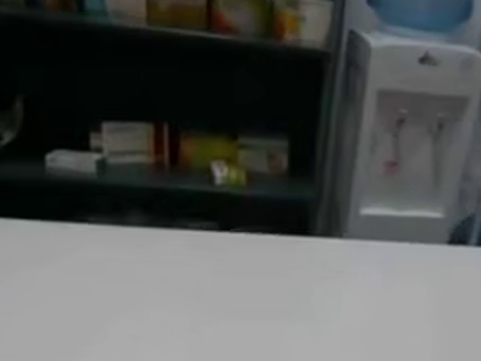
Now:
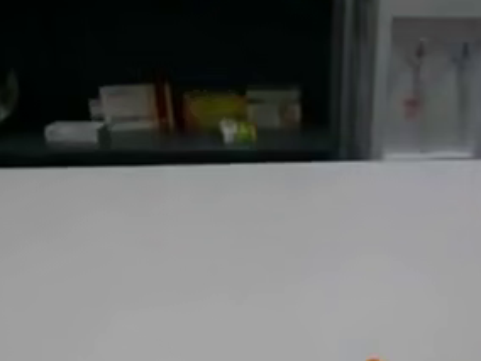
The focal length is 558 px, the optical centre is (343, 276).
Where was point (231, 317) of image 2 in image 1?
[234, 360]
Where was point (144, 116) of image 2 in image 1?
[141, 151]
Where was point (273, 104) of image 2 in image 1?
[262, 151]
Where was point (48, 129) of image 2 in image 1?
[48, 156]
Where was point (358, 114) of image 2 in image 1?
[340, 169]
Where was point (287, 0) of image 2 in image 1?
[284, 60]
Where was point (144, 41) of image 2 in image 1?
[148, 84]
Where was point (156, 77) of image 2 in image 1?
[156, 117]
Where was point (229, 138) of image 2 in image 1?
[219, 180]
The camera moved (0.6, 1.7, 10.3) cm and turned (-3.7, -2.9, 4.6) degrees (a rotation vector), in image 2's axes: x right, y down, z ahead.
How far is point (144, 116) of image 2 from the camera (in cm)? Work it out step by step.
Match in image 1: (141, 151)
Lens distortion: small
Corrected for the turn = (141, 151) rotated by (3.7, 2.9, -4.6) degrees = (159, 131)
Parallax in x = 159 - 144 = 15 px
Pixels from centre = 159 - 343 = -184 px
Depth = (focal length × move right - pixels from centre × move ahead) / parallax = (558 × 0.6 - (-184) × 10.3) / 15 = (334.8 - (-1895.2)) / 15 = 2230 / 15 = 148.7 cm
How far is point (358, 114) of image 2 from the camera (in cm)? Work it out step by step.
Match in image 1: (340, 169)
Lens distortion: small
Corrected for the turn = (340, 169) rotated by (3.7, 2.9, -4.6) degrees = (358, 131)
Parallax in y = 131 - 114 = 17 px
Pixels from centre = 131 - 276 = -145 px
Depth = (focal length × move down - pixels from centre × move ahead) / parallax = (558 × 1.7 - (-145) × 10.3) / 17 = (948.6 - (-1493.5)) / 17 = 2442.1 / 17 = 143.7 cm
